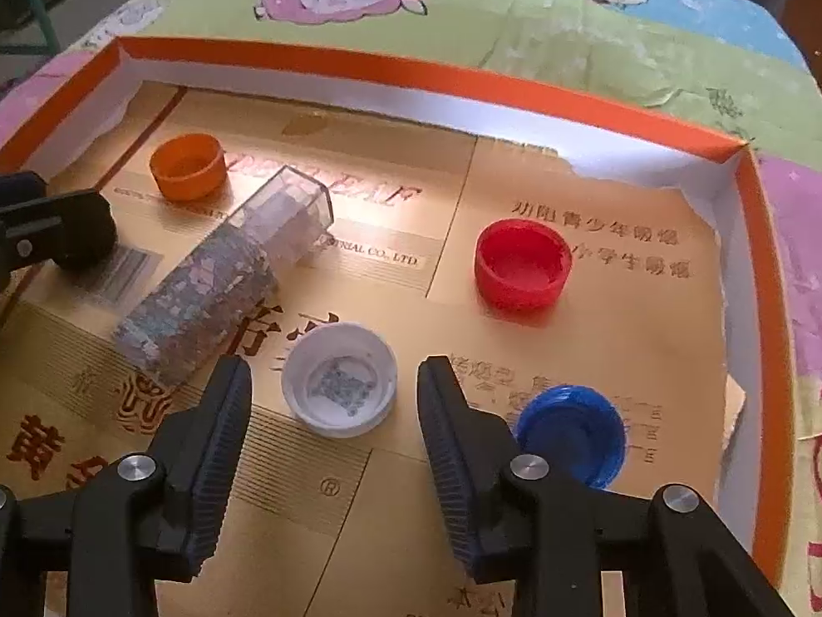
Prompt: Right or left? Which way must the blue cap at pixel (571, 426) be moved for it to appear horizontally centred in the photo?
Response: left

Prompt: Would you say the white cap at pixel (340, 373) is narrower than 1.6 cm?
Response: no

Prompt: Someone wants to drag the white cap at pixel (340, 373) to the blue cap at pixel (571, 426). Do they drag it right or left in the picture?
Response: right

